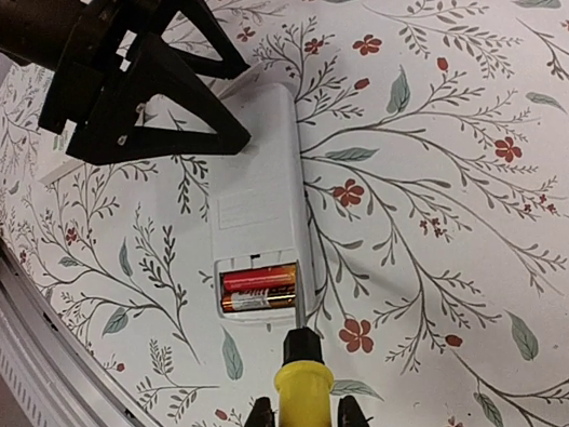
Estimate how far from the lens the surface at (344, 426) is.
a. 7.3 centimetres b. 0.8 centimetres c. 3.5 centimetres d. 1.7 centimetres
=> a
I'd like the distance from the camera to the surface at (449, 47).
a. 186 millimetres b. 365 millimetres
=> a
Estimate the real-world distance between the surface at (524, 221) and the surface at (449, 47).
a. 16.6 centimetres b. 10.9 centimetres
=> b
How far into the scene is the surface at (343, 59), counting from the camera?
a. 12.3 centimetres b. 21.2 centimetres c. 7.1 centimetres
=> b
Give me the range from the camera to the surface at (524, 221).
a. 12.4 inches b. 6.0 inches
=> b
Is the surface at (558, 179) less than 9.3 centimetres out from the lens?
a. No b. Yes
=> a
